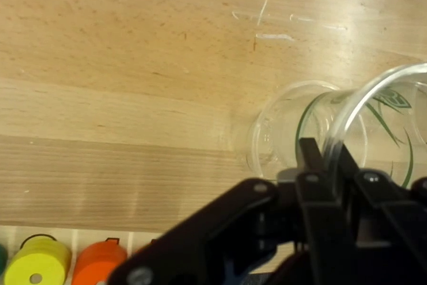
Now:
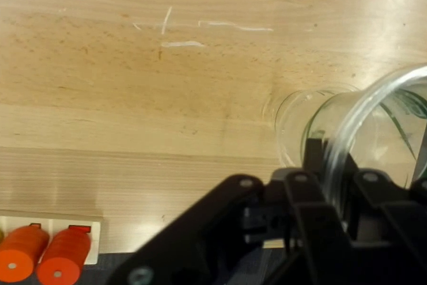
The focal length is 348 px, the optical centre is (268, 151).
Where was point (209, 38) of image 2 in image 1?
[299, 32]
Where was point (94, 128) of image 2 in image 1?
[185, 121]
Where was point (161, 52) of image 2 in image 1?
[256, 43]
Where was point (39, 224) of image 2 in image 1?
[117, 239]
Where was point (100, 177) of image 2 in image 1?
[186, 180]
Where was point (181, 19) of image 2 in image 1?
[275, 12]
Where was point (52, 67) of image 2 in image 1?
[149, 50]
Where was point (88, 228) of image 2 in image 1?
hidden
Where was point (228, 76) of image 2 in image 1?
[314, 71]
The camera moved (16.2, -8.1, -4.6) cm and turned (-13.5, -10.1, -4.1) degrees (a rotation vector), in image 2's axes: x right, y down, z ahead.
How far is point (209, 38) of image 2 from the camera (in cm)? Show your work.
Same point in image 1: (299, 32)
Lens distortion: small
Without the rotation = (299, 32) rotated by (13.5, 10.1, 4.1) degrees = (384, -71)
Shift in x = 384 - 209 = 175 px
Pixels from centre = 384 - 268 = 116 px
Depth = (focal length * move right - pixels from centre * move ahead) / shift = (348 * 16.2 - 116 * (-4.6)) / 175 = (5637.6 - (-533.6)) / 175 = 6171.2 / 175 = 35.3 cm
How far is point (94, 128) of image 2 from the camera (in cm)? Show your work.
Same point in image 1: (185, 121)
Lens distortion: small
Without the rotation = (185, 121) rotated by (13.5, 10.1, 4.1) degrees = (251, 33)
Shift in x = 251 - 94 = 157 px
Pixels from centre = 251 - 268 = -17 px
Depth = (focal length * move right - pixels from centre * move ahead) / shift = (348 * 16.2 - (-17) * (-4.6)) / 157 = (5637.6 - 78.2) / 157 = 5559.4 / 157 = 35.4 cm
